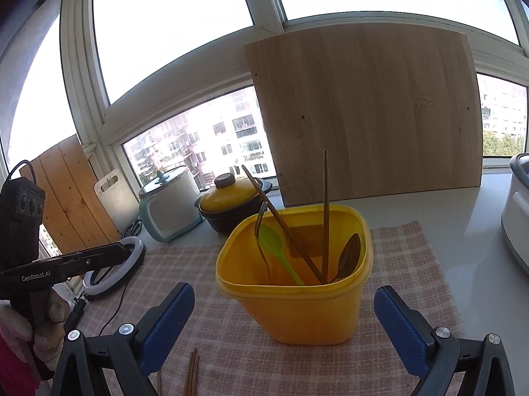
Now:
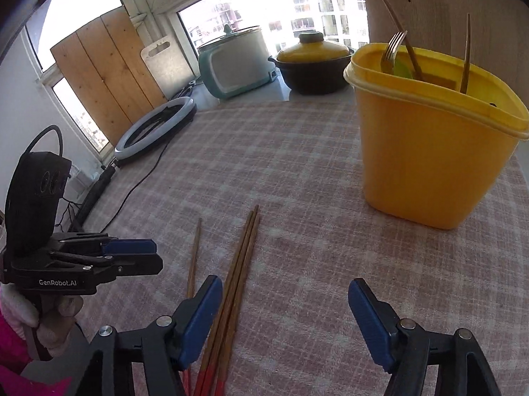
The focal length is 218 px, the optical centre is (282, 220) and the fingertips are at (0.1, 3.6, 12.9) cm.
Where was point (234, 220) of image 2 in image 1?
[182, 359]
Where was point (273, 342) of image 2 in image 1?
out of view
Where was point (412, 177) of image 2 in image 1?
[283, 327]
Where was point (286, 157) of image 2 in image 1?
[213, 305]
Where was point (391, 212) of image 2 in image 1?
[290, 342]
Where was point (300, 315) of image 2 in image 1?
out of view
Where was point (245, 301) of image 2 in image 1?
out of view
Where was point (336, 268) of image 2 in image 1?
[252, 388]
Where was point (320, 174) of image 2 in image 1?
[237, 318]
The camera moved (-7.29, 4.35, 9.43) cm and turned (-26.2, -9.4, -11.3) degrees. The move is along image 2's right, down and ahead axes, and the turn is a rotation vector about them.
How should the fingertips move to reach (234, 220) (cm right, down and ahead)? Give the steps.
Match in image 1: (182, 359)
Lens distortion: too large to triangulate
Depth ≈ 24.4 cm
Right of the camera = (x − centre x) × depth ÷ focal length = (234 − 282) × 24.4 ÷ 218 = -5.4 cm
Down from the camera = (y − centre y) × depth ÷ focal length = (220 − 220) × 24.4 ÷ 218 = 0.0 cm
Offset = (right, down, depth) − fingertips = (-5.4, 0.0, 24.4) − (0.1, 3.6, 12.9) = (-5.5, -3.6, 11.5) cm
Between the fingers? no
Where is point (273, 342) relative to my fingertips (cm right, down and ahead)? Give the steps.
Match in image 1: out of view, so can't triangulate
Depth ≈ 16.4 cm
Right of the camera ≈ -0.8 cm
Down from the camera ≈ 10.3 cm
Offset = (right, down, depth) − fingertips = (-0.8, 10.3, 16.4) − (0.1, 3.6, 12.9) = (-0.9, 6.7, 3.5) cm
Between the fingers? no
